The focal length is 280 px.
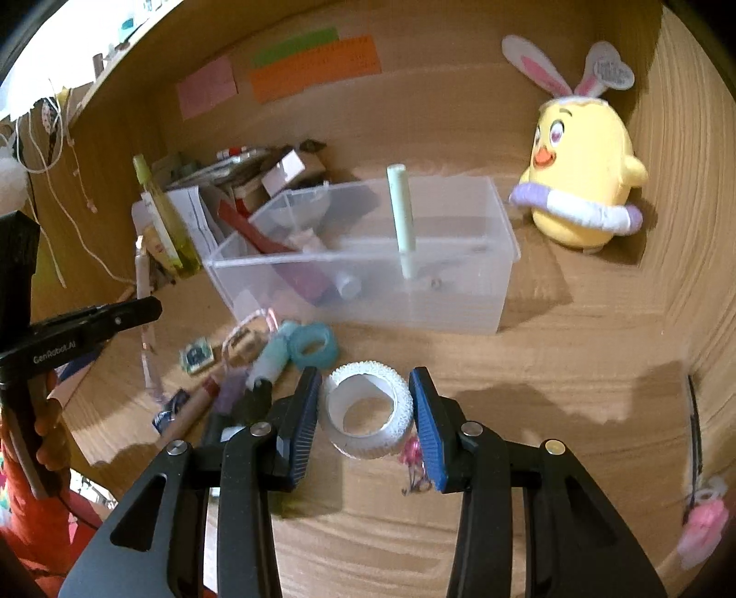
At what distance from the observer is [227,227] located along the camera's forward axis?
0.37m

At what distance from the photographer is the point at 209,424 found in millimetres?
162

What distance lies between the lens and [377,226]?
1.105ft

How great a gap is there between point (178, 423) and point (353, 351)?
158 mm

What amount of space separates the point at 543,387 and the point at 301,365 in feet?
0.59

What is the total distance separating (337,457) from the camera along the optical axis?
15.8 cm

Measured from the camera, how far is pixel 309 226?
36.4 centimetres

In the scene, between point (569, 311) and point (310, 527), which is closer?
point (310, 527)

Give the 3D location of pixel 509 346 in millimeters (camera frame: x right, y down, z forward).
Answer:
(111, 30, 193)

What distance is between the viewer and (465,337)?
21.0cm

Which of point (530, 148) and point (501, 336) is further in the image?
point (530, 148)

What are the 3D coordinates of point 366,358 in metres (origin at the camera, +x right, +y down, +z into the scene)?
(0.003, 0.040, 0.215)

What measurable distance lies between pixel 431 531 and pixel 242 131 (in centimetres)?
56.0

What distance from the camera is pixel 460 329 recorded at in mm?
212

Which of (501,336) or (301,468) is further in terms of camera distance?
(501,336)

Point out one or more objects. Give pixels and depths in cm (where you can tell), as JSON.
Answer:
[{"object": "teal tape roll", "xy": [313, 350]}, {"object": "mint tube", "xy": [272, 364], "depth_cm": 21.3}, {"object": "white tape roll", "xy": [368, 414], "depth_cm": 17.9}, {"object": "box", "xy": [460, 304], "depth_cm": 19.4}, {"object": "pale green pen", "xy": [401, 216], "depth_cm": 22.9}, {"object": "yellow chick plush", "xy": [584, 184], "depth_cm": 18.6}]

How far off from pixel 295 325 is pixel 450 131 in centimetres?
32.5

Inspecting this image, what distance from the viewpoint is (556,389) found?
0.15 meters
